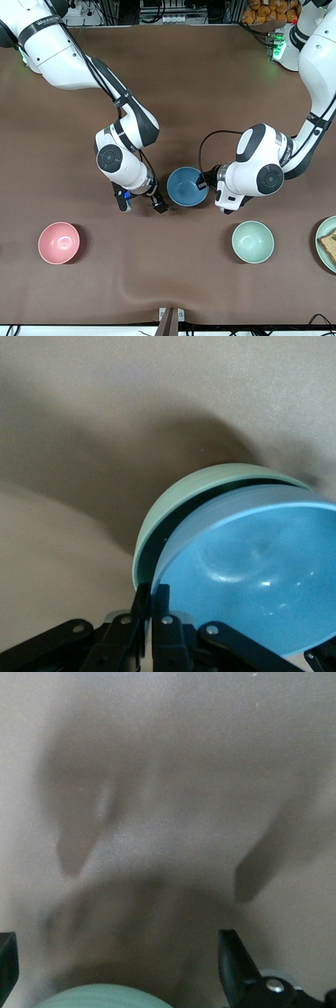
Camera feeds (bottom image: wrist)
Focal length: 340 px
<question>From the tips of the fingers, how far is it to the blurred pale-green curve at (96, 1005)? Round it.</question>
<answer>~4 cm</answer>
